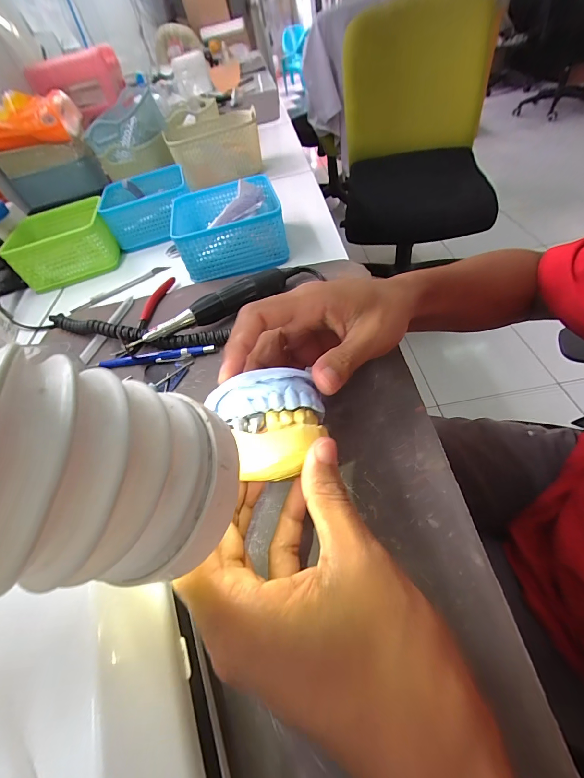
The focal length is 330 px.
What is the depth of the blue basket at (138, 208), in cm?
52.4
